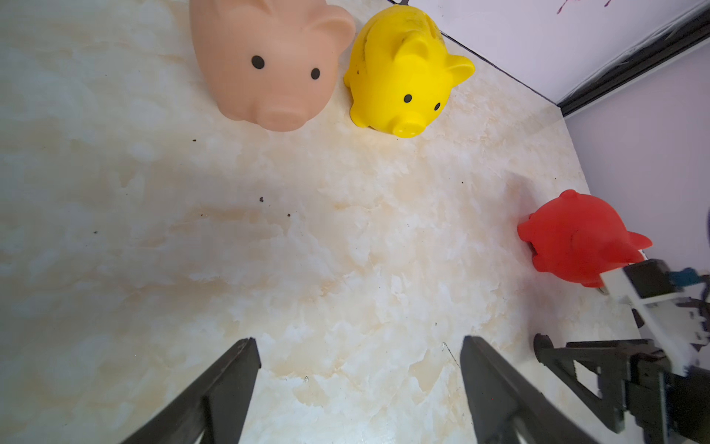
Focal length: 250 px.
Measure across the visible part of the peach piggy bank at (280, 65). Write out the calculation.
Actual span ~ 9.3 cm
Edge pixels: (199, 65), (337, 65)
Apparent span = 337 - 199 = 138 px
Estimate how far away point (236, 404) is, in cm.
8.2
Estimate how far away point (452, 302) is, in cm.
27.7
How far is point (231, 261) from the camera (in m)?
0.18
